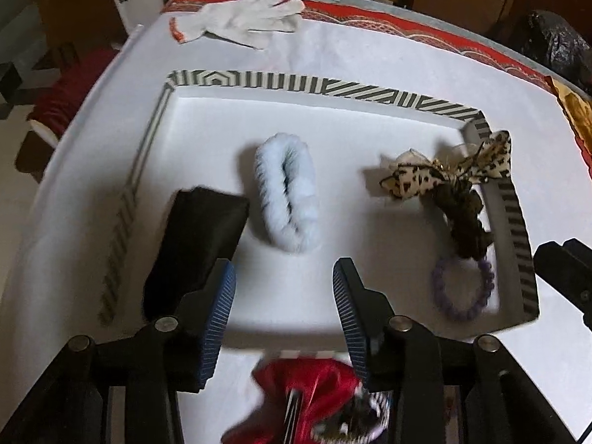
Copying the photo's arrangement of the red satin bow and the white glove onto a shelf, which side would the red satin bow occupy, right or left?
Right.
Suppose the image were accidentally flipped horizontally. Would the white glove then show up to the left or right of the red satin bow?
Right.
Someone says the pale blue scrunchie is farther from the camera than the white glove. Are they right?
No.
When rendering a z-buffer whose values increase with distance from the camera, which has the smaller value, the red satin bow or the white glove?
The red satin bow.
